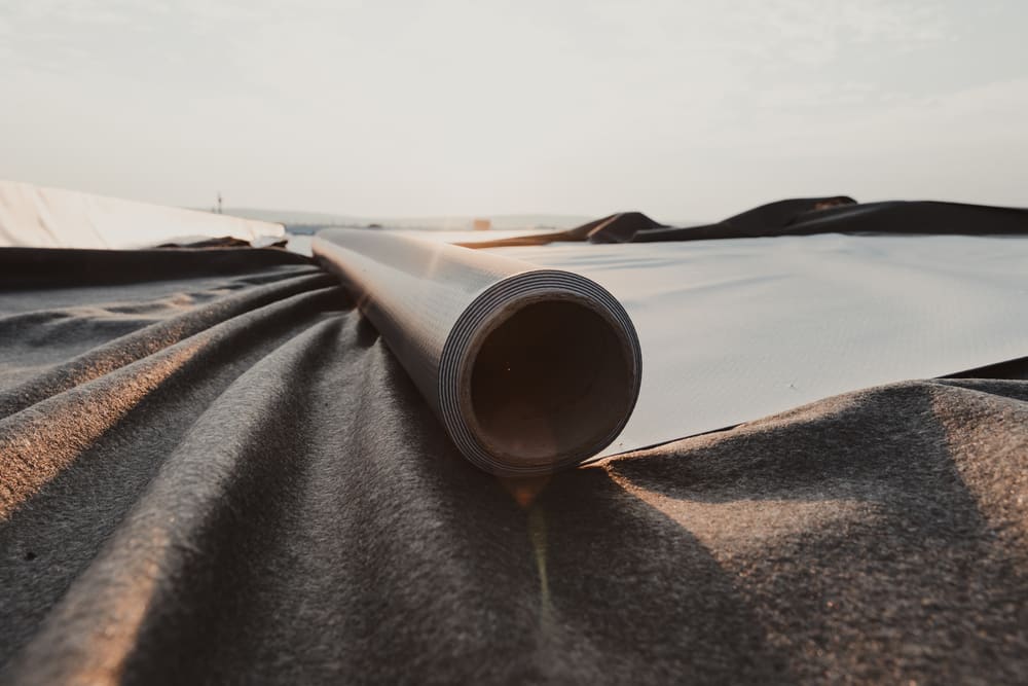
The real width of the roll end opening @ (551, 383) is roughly 16.5 cm.
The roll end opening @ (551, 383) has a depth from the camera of 73.9 cm.
